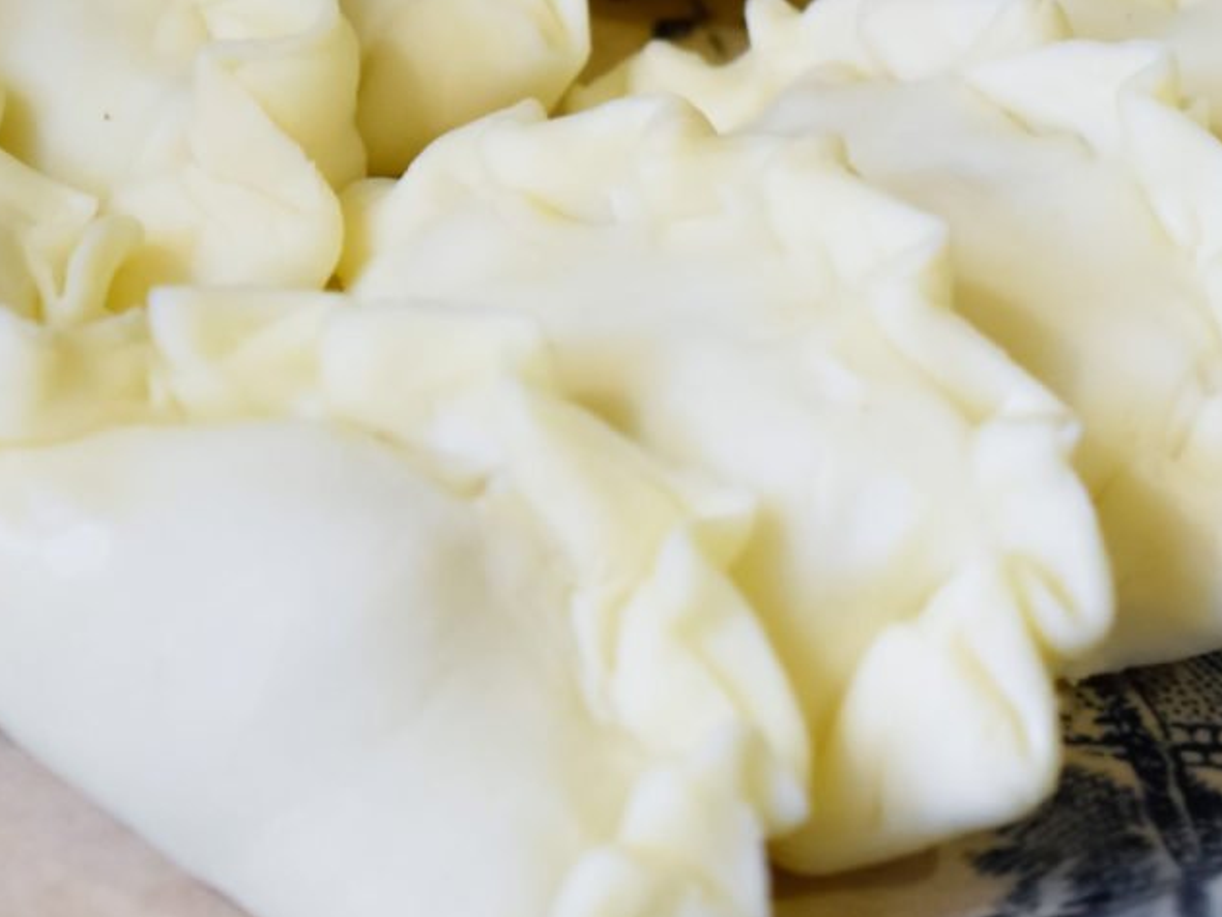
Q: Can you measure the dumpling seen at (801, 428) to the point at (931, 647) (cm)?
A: 2.3 cm.
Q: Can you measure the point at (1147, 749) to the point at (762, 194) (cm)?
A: 6.4 cm.
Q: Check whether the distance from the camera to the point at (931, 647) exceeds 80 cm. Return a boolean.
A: False
